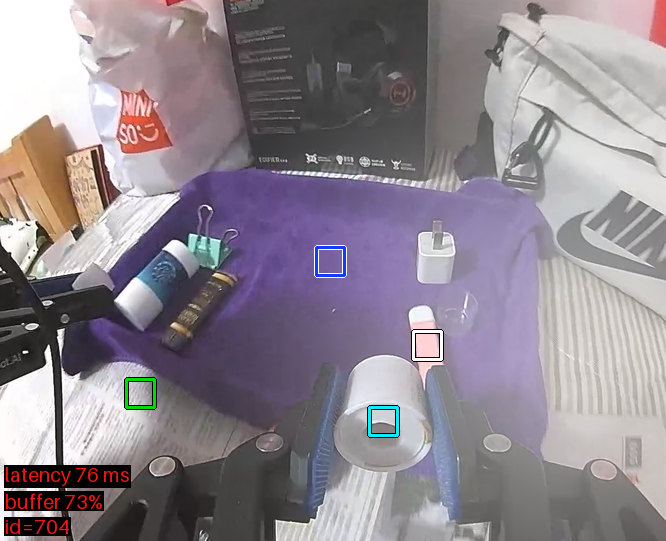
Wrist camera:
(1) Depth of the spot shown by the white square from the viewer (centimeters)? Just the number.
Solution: 21
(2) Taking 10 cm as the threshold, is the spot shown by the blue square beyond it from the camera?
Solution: yes
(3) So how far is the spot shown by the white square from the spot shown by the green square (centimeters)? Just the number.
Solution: 21
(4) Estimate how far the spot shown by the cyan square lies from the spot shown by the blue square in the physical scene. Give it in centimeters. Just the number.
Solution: 20
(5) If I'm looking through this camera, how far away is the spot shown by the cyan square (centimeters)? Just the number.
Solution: 10
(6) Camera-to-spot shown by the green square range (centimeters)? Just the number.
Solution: 23
